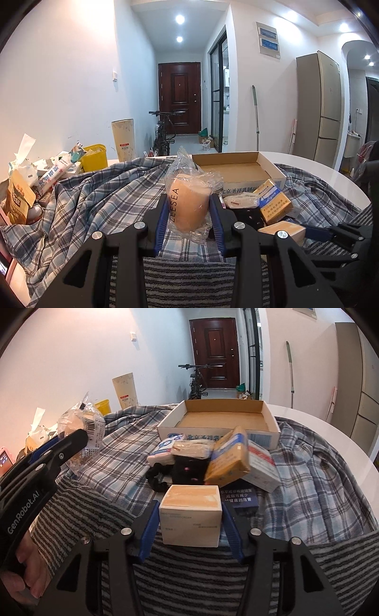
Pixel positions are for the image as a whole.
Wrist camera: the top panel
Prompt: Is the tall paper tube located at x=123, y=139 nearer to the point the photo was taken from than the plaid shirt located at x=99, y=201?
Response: No.

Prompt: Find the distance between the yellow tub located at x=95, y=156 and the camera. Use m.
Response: About 0.391 m.

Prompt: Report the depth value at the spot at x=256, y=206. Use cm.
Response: About 22.6 cm.

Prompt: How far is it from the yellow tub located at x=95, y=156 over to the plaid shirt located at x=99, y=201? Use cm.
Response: About 18.7 cm.

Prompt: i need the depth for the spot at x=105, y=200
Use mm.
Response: About 277 mm.

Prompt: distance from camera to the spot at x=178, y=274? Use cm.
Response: About 12.6 cm.

